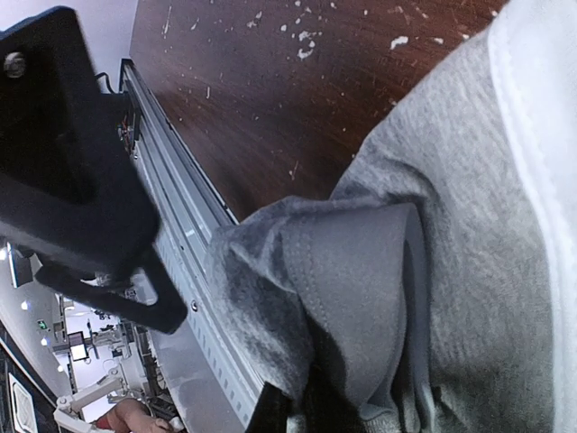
In this image, the depth of the surface at (369, 186) is roughly 8.5 cm.
The surface at (342, 290) appears at a camera distance of 7.3 cm.
From the camera's viewpoint, the closer of the surface at (331, 354) and the surface at (140, 22) is the surface at (331, 354).
The scene depth at the surface at (216, 412) is 27.2 cm.
The z-distance from the camera to the surface at (300, 297) is 7.9 cm.
The scene depth at the surface at (316, 195) is 11.4 cm.
The actual distance between the surface at (300, 297) and the surface at (316, 195) is close to 4.6 cm.
